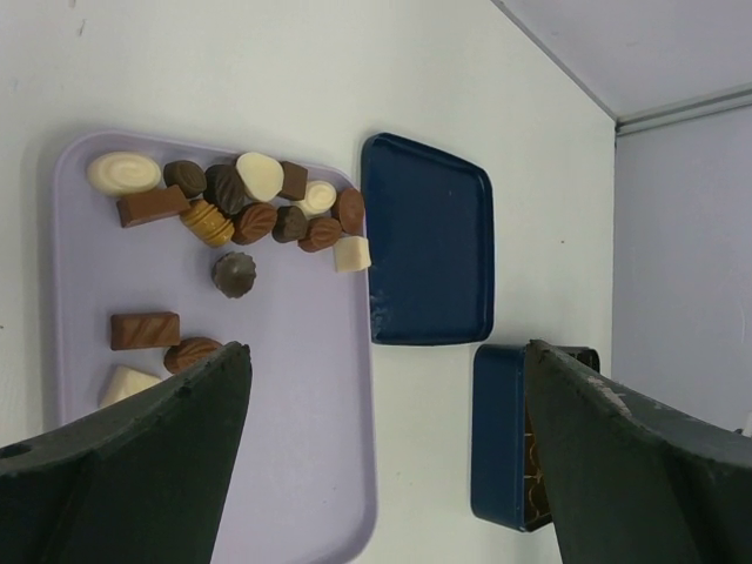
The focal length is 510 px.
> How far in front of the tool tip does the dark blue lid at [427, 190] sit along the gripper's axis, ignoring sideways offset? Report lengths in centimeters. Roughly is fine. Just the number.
30
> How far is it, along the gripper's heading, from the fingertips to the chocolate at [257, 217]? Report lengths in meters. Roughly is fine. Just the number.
0.17
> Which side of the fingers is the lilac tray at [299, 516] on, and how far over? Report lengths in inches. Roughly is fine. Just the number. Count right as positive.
-3
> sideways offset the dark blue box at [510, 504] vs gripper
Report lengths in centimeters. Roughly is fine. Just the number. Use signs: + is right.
+12
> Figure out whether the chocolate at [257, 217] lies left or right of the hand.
left
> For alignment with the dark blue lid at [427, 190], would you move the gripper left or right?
right
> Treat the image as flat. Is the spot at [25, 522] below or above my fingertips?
below
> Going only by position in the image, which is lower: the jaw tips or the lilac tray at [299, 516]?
the lilac tray at [299, 516]
